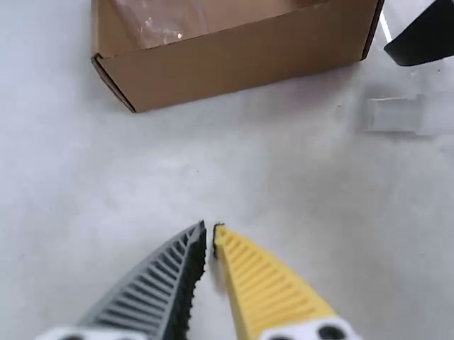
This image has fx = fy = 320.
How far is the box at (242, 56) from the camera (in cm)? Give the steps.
Physical size ≈ 16.4 cm
Edges: (91, 56), (366, 56)
Size in pixels = 366 − 91 = 275 px
Distance = focal length × physical size ÷ size in pixels = 320 × 16.4 ÷ 275 = 19.1 cm
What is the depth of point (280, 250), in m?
0.168
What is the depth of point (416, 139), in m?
0.181
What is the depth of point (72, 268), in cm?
18.1
